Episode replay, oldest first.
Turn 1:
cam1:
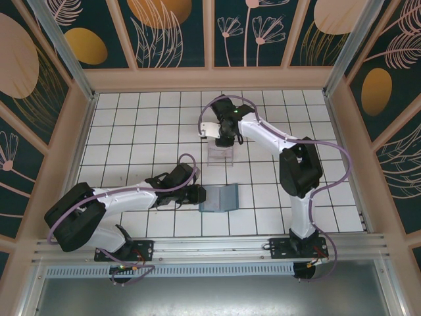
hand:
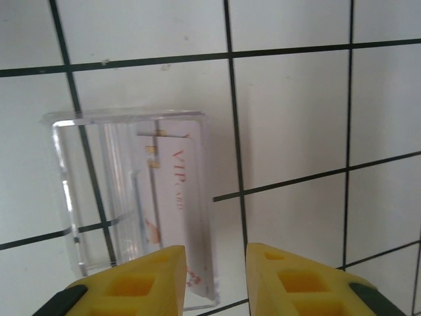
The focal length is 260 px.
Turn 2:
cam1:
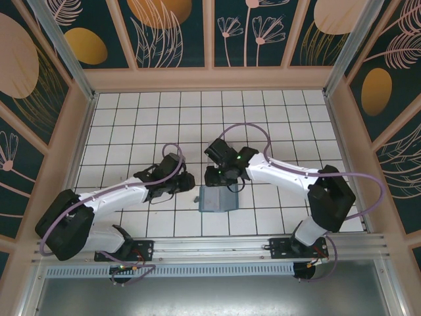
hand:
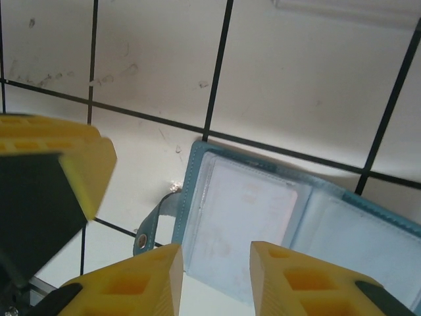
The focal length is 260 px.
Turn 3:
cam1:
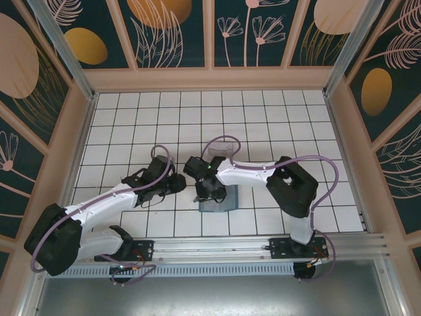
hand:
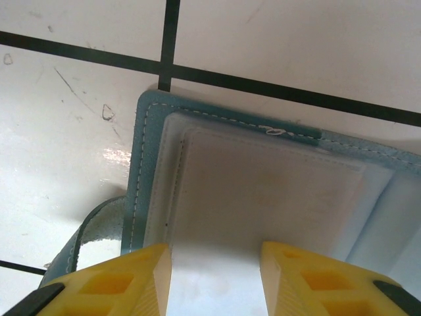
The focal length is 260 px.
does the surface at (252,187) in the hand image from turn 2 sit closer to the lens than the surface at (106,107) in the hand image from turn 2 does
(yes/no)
yes

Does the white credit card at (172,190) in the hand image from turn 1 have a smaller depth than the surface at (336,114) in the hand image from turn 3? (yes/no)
no

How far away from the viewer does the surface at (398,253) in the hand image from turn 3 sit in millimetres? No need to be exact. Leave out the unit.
89

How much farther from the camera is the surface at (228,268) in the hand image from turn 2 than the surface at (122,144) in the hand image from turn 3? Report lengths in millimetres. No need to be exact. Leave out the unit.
99

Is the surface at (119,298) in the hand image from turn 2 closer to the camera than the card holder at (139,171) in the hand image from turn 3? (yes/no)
yes

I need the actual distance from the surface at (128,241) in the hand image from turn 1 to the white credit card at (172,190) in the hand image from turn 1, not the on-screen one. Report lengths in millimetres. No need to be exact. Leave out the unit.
77

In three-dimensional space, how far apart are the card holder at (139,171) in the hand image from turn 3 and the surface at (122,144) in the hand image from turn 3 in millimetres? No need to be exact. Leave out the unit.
12

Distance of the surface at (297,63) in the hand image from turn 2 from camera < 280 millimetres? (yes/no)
yes

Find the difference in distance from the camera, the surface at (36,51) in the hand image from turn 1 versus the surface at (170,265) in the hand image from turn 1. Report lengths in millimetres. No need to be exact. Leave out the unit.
69

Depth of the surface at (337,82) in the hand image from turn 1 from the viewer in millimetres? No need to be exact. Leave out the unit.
203

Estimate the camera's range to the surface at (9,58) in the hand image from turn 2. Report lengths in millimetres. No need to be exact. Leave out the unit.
223

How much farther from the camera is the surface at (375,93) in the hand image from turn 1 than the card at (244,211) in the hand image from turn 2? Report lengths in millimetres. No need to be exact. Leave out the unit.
44

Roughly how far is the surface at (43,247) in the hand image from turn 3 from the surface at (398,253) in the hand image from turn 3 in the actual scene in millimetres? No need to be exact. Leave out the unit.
142

